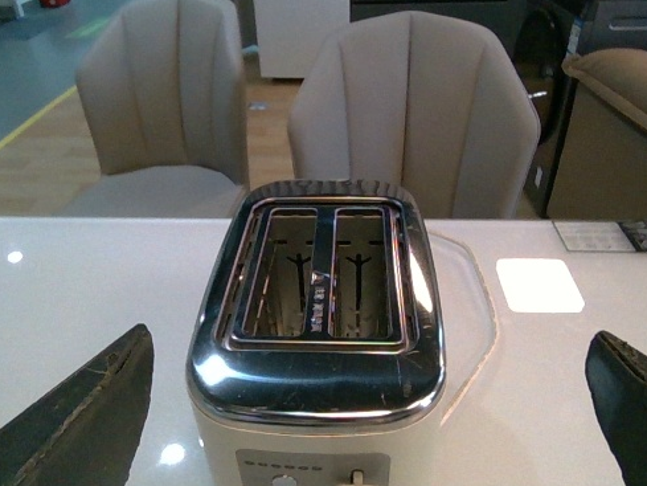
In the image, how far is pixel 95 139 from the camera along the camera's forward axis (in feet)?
4.761

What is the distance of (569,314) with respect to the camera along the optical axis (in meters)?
0.598

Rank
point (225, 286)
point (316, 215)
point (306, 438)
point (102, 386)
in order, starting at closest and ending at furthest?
point (102, 386), point (306, 438), point (225, 286), point (316, 215)

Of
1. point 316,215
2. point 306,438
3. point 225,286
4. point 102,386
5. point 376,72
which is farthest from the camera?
point 376,72

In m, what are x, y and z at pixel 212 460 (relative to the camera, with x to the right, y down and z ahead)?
(-0.065, 0.127, 0.312)

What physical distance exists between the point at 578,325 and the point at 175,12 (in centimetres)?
122.4

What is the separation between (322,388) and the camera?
0.281m

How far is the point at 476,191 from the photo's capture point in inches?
43.98

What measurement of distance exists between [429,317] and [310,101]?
0.784 m

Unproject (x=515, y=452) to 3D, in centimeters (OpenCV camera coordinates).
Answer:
(16.7, 18.2, 46.1)

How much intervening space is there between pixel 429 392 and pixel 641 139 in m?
1.386

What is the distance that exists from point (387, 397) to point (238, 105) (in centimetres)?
119.6

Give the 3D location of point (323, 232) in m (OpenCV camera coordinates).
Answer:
(0.000, -0.009, 0.415)

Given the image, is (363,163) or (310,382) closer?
(310,382)

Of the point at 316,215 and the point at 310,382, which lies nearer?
the point at 310,382

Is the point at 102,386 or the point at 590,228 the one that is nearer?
the point at 102,386

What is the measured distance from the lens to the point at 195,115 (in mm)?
1436

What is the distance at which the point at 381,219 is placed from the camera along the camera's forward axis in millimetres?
431

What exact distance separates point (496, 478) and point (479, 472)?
0.56 inches

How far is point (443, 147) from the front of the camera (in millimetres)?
1123

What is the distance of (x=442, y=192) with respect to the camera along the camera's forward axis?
1173mm

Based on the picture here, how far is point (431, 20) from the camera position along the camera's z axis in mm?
1066

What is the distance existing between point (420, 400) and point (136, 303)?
448 millimetres
